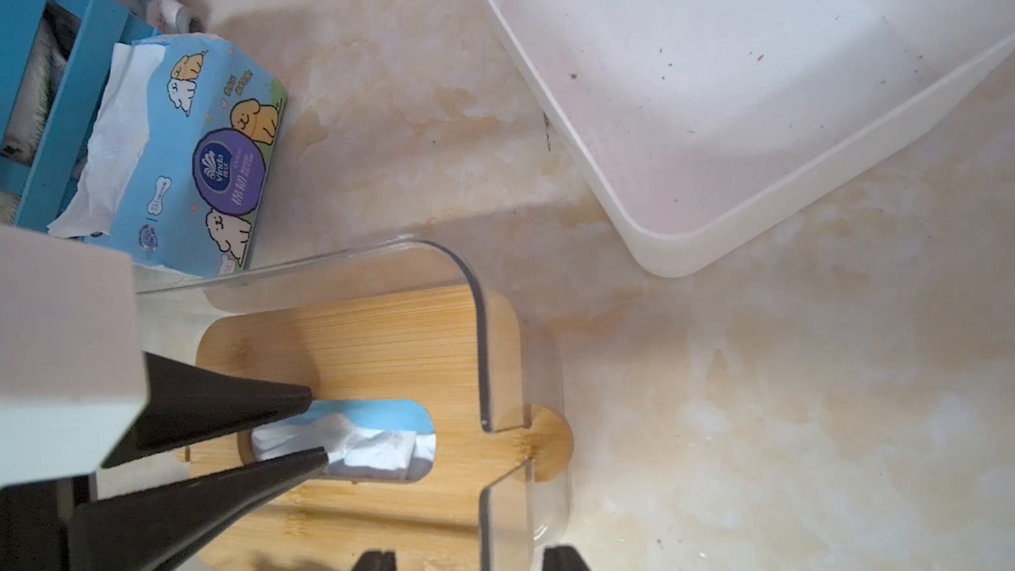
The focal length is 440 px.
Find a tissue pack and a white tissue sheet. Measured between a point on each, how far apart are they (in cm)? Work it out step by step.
Tissue pack: pixel (186, 213), depth ≈ 26.5 cm
White tissue sheet: pixel (121, 129), depth ≈ 28.8 cm
Difference across the image ≈ 8.1 cm
Depth difference = 28.8 - 26.5 = 2.3 cm
Straight-line distance = √(difference across the image² + depth difference²) = √(8.1² + 2.3²) = 8.4 cm
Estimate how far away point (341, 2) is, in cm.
30.1
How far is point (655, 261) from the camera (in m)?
0.178
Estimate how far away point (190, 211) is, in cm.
26.8
